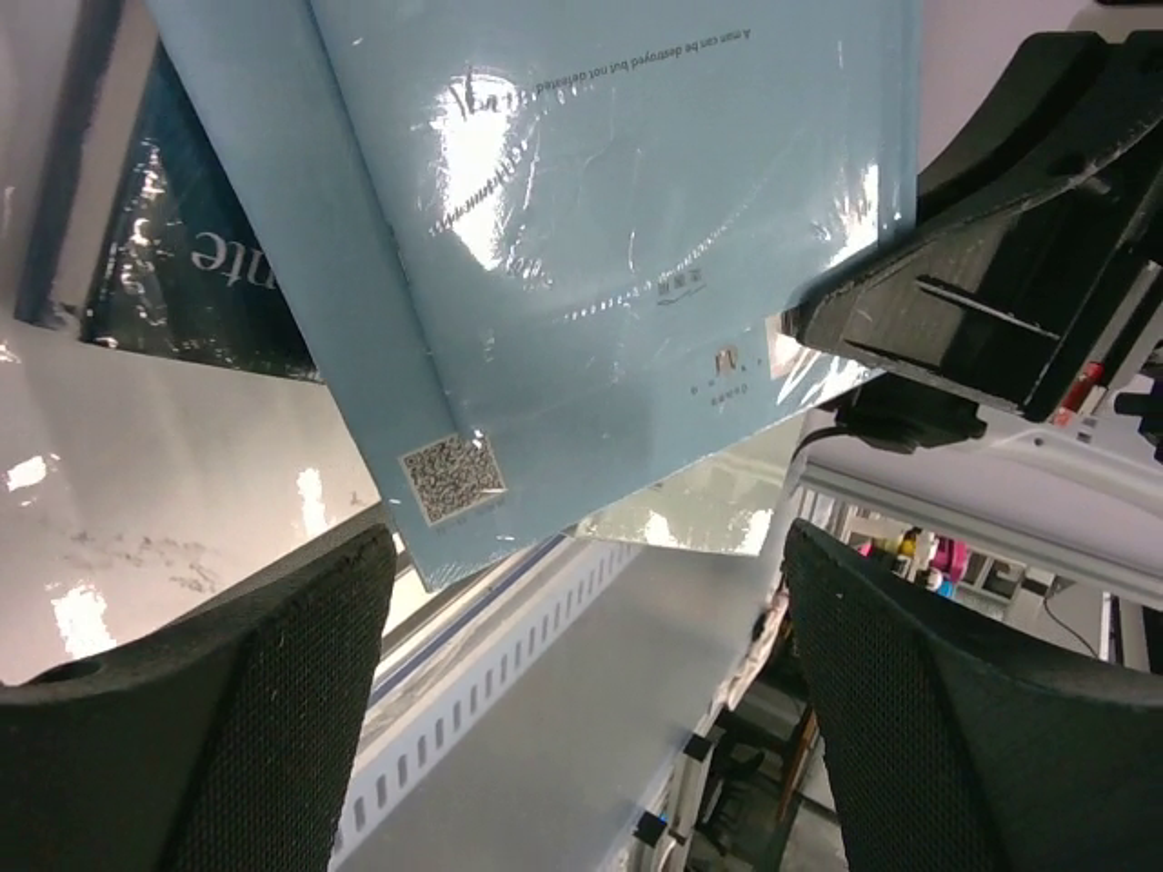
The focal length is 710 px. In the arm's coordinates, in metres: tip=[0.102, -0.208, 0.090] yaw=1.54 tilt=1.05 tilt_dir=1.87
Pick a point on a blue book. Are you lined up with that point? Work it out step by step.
Blue book: pixel (478, 495)
Spot straight below the gripper: (501, 494)
Error right in the image ≈ -0.003 m
Error up in the image ≈ 0.002 m
Image right, in the arm's axes = (cos(yaw), sin(yaw)) = (cos(1.54), sin(1.54)) = (0.031, 1.000)
Image up, in the arm's axes = (-sin(yaw), cos(yaw)) = (-1.000, 0.031)
Move = error right × image right + error up × image up = -0.003 × (0.031, 1.000) + 0.002 × (-1.000, 0.031) = (-0.002, -0.003) m
New position = tip + move = (0.102, -0.208) + (-0.002, -0.003) = (0.100, -0.211) m
Length of the move = √((-0.002)² + (-0.003)²) = 0.004 m
Lined up (within 0.02 m)? 0.004 < 0.02, so yes
